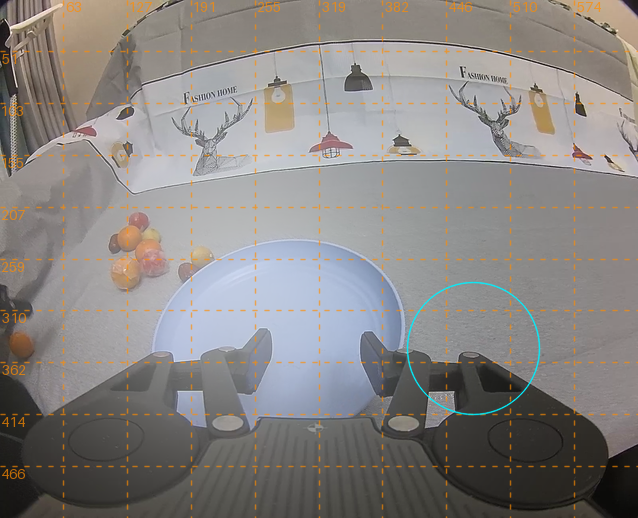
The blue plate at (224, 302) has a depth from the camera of 26.8 cm.
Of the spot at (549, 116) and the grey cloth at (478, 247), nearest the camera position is the grey cloth at (478, 247).
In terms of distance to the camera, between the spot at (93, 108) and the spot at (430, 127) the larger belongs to the spot at (93, 108).
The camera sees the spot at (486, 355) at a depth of 20.1 cm.
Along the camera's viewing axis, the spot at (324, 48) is 50.6 cm out.
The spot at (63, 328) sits 26.1 cm from the camera.
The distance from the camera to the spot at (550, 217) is 32.1 cm.
